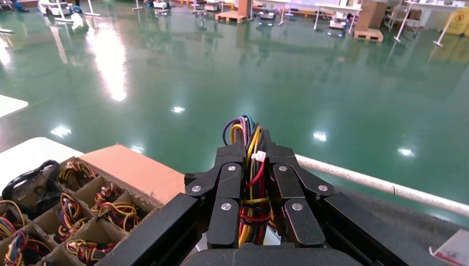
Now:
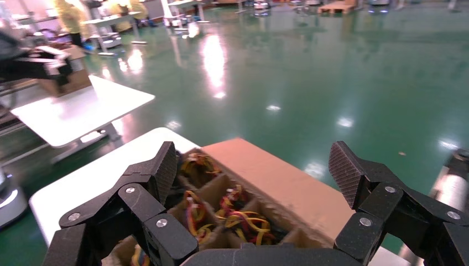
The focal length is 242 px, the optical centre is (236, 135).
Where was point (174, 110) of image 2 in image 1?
[60, 115]
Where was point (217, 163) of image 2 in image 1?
[94, 168]
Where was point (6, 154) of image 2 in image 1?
out of view
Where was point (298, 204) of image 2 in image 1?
[159, 192]
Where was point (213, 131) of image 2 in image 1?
[109, 135]
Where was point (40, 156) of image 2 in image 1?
out of view
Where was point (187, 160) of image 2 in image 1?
[64, 168]
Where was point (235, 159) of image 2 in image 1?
[112, 162]
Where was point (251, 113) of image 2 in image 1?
[151, 116]
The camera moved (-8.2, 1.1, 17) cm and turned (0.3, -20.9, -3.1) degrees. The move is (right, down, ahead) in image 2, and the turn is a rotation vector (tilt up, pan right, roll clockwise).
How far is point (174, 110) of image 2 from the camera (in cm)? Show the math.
In image 1: (60, 115)
Lens distortion: small
Corrected for the turn = (60, 115) rotated by (-0.3, 20.9, 3.1) degrees = (172, 114)
Parallax in y = 114 - 110 = 4 px, too small to triangulate
Estimated depth: about 263.5 cm
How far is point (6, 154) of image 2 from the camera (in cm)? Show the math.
In image 1: out of view, so can't triangulate
Estimated depth: about 210.6 cm
